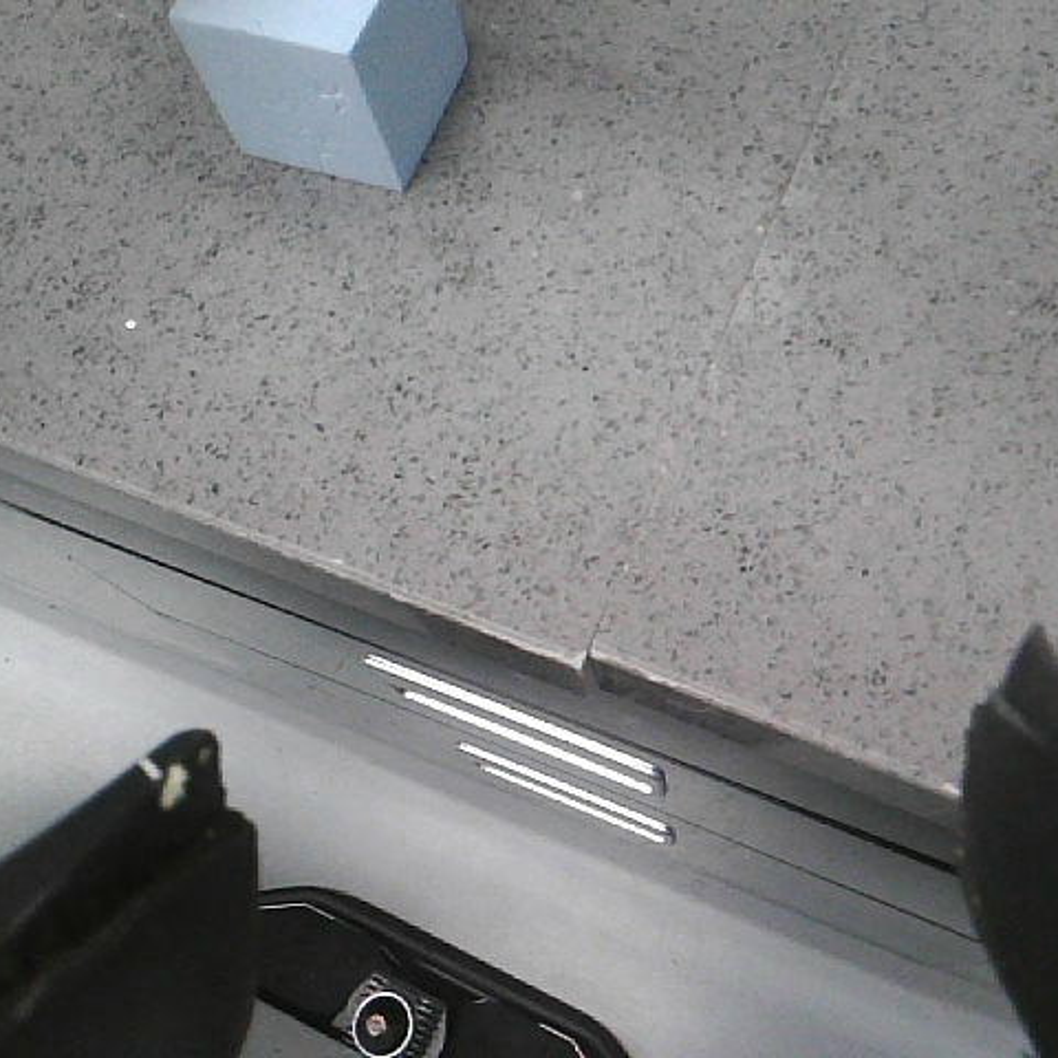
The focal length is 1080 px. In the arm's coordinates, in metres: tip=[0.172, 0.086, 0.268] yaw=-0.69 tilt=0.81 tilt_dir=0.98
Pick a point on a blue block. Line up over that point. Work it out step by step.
Blue block: pixel (329, 87)
Going straight down, the gripper lands at: (678, 926)
Offset right in the picture ~ -0.086 m
Offset up in the picture ~ 0.226 m
Picture right, in the arm's axes = (cos(yaw), sin(yaw)) = (cos(-0.69), sin(-0.69)) = (0.771, -0.637)
Picture up, in the arm's axes = (-sin(yaw), cos(yaw)) = (0.637, 0.771)
Move = offset right * picture right + offset up * picture up = -0.086 * (0.771, -0.637) + 0.226 * (0.637, 0.771) = (0.078, 0.229) m
Target = tip + move = (0.172, 0.086) + (0.078, 0.229) = (0.250, 0.315) m
Length of the move = sqrt(0.078**2 + 0.229**2) = 0.242 m
Lined up to begin with (within 0.02 m)? 0.242 >= 0.02, so no
